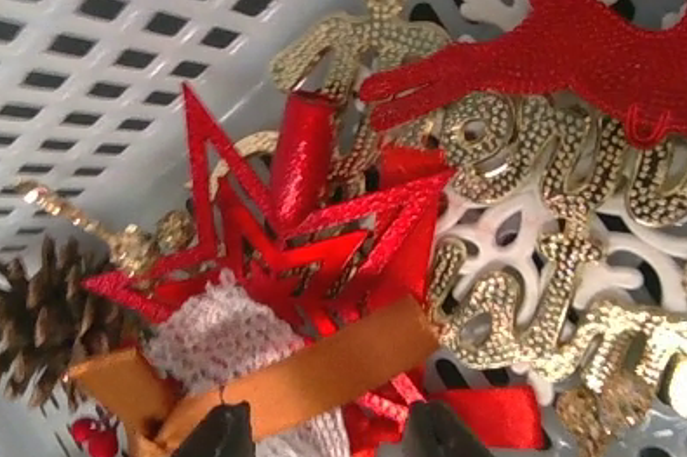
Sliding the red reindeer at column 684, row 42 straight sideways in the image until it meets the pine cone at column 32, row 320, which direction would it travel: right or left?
left

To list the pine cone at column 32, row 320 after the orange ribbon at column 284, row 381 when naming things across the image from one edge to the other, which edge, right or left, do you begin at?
right

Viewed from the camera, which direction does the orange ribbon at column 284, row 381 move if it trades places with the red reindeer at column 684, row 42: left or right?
right

